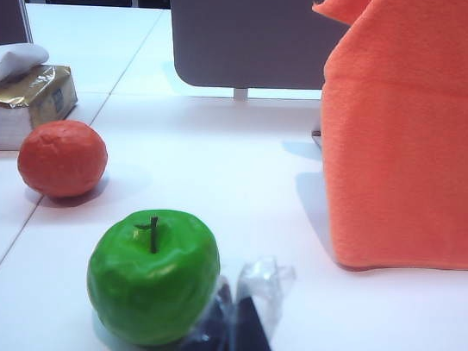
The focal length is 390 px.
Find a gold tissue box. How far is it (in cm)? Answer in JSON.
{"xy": [31, 96], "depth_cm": 43.9}
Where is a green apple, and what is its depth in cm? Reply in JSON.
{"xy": [152, 278], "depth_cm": 21.6}
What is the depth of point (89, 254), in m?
0.317
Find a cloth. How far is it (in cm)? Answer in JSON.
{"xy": [436, 135], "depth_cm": 31.9}
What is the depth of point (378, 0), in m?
0.299
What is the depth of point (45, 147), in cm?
33.7
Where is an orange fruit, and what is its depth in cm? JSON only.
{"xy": [62, 158], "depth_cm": 34.1}
